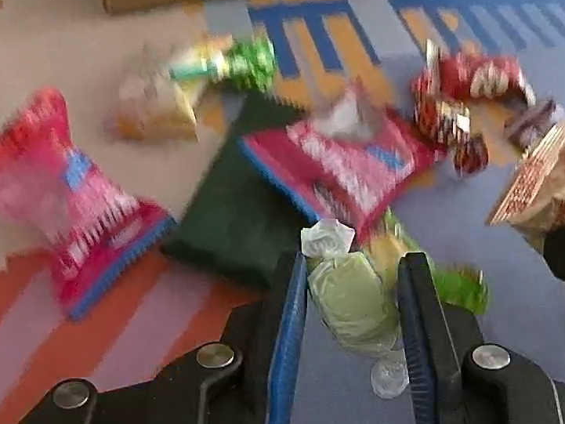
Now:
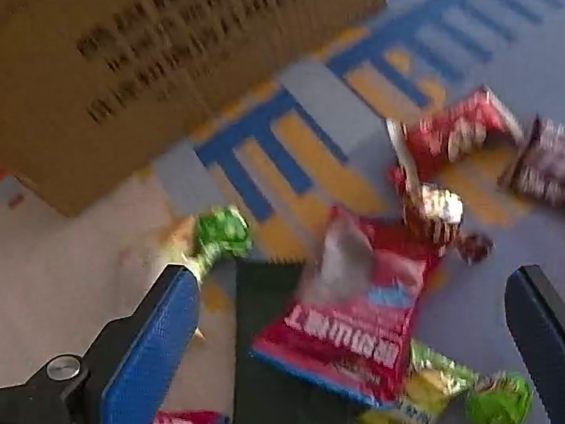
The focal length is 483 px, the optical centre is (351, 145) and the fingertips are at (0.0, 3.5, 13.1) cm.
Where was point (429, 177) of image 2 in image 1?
[448, 94]
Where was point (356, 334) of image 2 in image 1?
[345, 169]
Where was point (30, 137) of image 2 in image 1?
out of view
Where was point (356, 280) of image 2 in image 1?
[362, 132]
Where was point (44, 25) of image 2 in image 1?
out of view
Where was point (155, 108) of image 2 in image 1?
out of view
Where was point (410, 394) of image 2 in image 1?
[372, 249]
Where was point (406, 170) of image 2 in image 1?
[430, 82]
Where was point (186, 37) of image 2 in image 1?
out of view
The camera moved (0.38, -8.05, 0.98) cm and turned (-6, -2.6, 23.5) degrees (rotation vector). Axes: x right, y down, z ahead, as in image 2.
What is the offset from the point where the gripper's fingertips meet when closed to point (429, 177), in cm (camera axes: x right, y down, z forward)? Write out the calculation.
Same point in image 1: (448, 94)
Lens distortion: small
With the camera's turn undone = (448, 94) rotated by (6, 2.6, -23.5) degrees = (433, 2)
Disparity in y = 2 − 177 = -175 px
Pixels from centre = 2 − 145 = -143 px
Depth = (focal length × move down − pixels from centre × move ahead) / disparity = (483 × (-8.05) − (-143) × 0.98) / (-175) = (-3888.15 − (-140.14)) / (-175) = -3748.01 / (-175) = 21.4 cm
Right of the camera = (x − centre x) × depth / focal length = (429 − 351) × 21.4 / 483 = 3.5 cm
Down from the camera = (y − centre y) × depth / focal length = (177 − 145) × 21.4 / 483 = 1.4 cm
From the fingertips = (right, down, depth) − fingertips = (3.5, 1.4, 21.4) − (0.0, 3.5, 13.1) = (3.5, -2.1, 8.3) cm
If I closed now, would that point be between the fingertips? no
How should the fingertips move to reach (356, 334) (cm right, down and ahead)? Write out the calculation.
Same point in image 1: (345, 169)
Lens distortion: small
With the camera's turn undone = (345, 169) rotated by (6, 2.6, -23.5) degrees = (366, 116)
Disparity in y = 116 − 334 = -218 px
Pixels from centre = 116 − 145 = -29 px
Depth = (focal length × move down − pixels from centre × move ahead) / disparity = (483 × (-8.05) − (-29) × 0.98) / (-218) = (-3888.15 − (-28.42)) / (-218) = -3859.73 / (-218) = 17.7 cm
Right of the camera ≈ 0.2 cm
Down from the camera ≈ 7.3 cm
From the fingertips = (right, down, depth) − fingertips = (0.2, 7.3, 17.7) − (0.0, 3.5, 13.1) = (0.2, 3.8, 4.6) cm
If I closed now, would that point be between the fingertips? no
